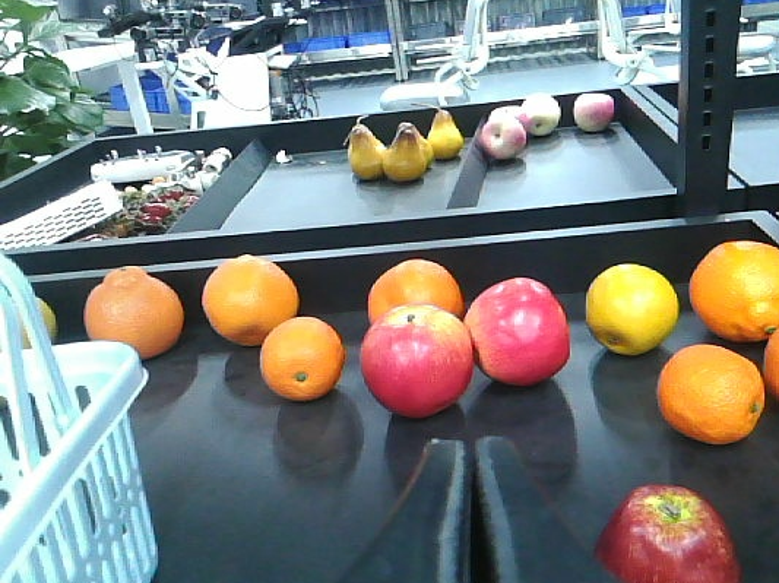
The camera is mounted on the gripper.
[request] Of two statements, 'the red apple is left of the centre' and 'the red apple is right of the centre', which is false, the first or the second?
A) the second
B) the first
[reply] B) the first
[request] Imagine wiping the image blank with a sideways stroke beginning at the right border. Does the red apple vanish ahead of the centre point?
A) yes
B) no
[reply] A) yes
